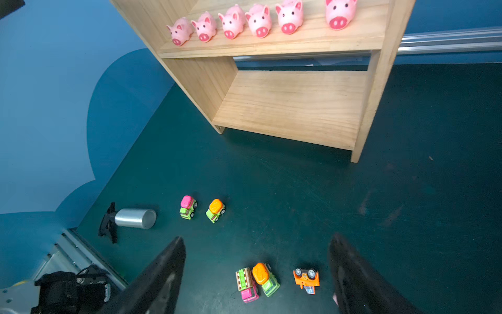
Query: Wedging a spacer between the endmost pig @ x=182, y=31 and the orange vehicle @ x=306, y=276, should it be placed just left or right of the orange vehicle @ x=306, y=276 in the image?
Result: left
Query: If this photo were flipped upside down, would the endmost pig @ x=182, y=31 appear above the orange vehicle @ x=306, y=276?
Result: no
Query: If the column index for the orange vehicle @ x=306, y=276 were accidentally copied from the endmost pig @ x=182, y=31, would it be too large or too small, with columns numbered left to right?
Result: too small
